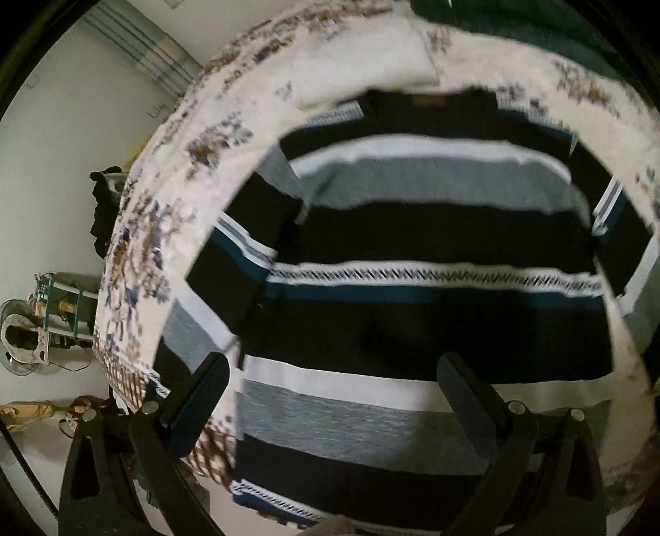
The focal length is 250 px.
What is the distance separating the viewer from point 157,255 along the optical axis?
1.475 ft

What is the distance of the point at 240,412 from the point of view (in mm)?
280

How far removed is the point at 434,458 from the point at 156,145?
1174 mm

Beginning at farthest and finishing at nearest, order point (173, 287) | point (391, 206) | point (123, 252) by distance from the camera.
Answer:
1. point (123, 252)
2. point (173, 287)
3. point (391, 206)

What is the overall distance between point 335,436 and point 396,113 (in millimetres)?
425

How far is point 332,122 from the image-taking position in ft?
1.07

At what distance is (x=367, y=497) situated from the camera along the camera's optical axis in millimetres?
198

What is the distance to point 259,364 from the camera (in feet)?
0.94

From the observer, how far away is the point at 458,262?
23.4cm

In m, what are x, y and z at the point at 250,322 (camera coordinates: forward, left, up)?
(0.310, 0.102, -0.053)

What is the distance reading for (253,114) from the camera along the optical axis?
457 millimetres

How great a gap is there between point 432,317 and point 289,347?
0.522 ft

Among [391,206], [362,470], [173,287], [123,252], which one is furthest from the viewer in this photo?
[123,252]

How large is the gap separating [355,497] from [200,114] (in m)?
0.97

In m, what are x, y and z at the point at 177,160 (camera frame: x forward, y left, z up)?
(0.545, 0.420, 0.333)

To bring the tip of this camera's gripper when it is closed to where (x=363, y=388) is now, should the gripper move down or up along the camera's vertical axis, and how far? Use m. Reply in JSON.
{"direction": "down", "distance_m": 0.073}

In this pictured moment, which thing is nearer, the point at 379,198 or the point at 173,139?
the point at 379,198

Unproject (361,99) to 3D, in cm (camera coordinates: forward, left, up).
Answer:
(32.4, -4.9, 28.8)

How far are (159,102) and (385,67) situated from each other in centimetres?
214.8

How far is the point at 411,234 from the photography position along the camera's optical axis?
261mm

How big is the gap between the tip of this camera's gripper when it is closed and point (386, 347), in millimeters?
126

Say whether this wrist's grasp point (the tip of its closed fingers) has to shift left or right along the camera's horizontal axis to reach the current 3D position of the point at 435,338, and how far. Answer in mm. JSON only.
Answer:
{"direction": "right", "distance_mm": 101}

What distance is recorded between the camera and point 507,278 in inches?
8.22

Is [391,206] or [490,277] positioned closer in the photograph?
[490,277]

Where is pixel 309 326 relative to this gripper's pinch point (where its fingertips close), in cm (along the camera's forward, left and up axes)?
(14.4, 2.2, -1.6)

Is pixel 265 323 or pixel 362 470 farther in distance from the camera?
pixel 265 323

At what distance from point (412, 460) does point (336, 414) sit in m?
0.10
